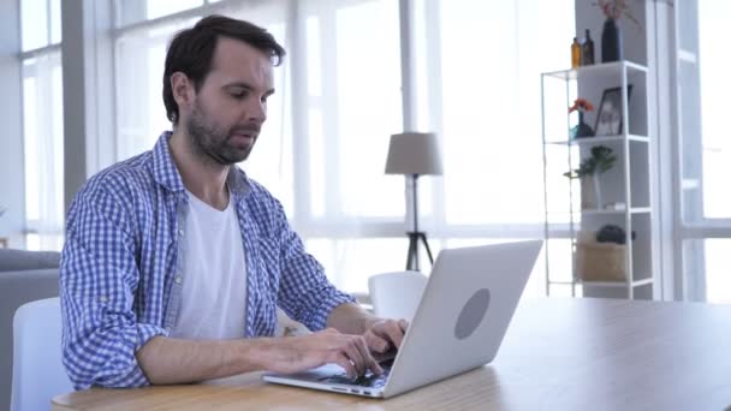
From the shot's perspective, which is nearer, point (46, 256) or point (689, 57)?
point (46, 256)

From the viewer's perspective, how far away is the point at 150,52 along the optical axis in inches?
286

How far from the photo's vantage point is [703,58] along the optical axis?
441 centimetres

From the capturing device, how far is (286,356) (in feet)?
4.13

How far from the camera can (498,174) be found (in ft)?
16.3

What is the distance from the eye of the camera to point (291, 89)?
19.8 ft

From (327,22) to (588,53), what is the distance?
2.23m

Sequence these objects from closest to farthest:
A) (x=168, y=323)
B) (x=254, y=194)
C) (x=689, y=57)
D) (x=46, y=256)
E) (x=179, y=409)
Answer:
(x=179, y=409)
(x=168, y=323)
(x=254, y=194)
(x=46, y=256)
(x=689, y=57)

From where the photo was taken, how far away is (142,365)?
1263 mm

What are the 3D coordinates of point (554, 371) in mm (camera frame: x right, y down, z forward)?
(312, 274, 1326)

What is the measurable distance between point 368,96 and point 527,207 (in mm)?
1442

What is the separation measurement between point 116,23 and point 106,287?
22.2ft

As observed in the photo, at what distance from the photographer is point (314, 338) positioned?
128cm

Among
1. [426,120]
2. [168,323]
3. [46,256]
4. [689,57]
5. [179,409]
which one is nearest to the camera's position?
[179,409]

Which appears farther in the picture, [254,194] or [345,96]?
[345,96]

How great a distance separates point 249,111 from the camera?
167 cm

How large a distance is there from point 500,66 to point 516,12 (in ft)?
1.09

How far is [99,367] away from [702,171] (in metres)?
3.93

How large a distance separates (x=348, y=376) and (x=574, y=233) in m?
3.66

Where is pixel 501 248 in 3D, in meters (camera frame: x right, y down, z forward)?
(0.21, 0.07, 1.26)

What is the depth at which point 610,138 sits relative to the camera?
13.4 ft

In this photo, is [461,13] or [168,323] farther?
[461,13]

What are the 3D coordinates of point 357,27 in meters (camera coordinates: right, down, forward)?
(-0.05, -1.25, 5.65)
